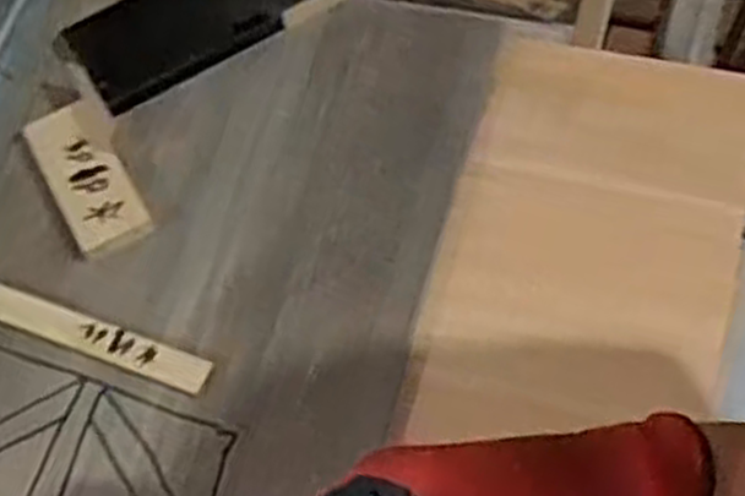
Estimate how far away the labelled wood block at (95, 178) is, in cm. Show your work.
Edge pixels: (52, 112), (120, 245)
Real size ≈ 10.7 cm
Size in the image = √((120 - 52)² + (245 - 112)²) = 149 px
Focal length ≈ 970 px
Depth = focal length · real size / size in the image = 970 · 10.7 / 149 = 69.7 cm
